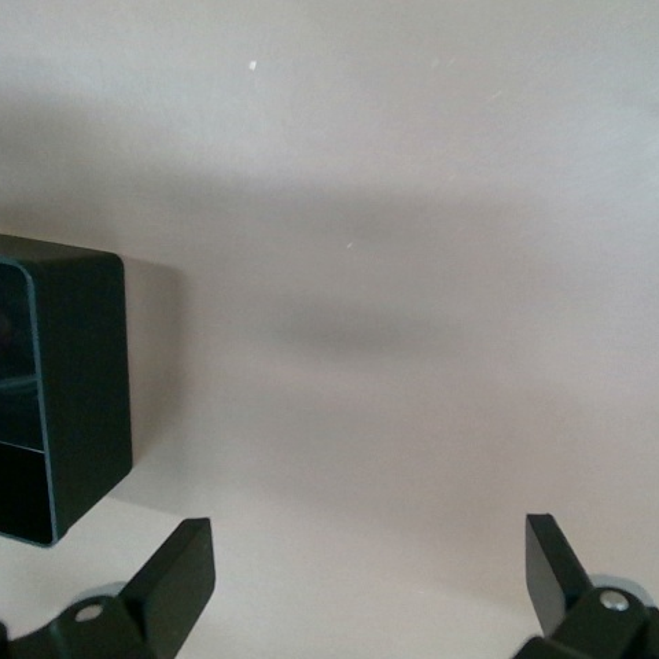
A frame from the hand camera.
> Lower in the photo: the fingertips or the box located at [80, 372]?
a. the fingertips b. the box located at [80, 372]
a
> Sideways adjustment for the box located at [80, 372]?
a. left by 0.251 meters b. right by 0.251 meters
a
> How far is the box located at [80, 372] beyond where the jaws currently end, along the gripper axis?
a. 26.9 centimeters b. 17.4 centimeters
a
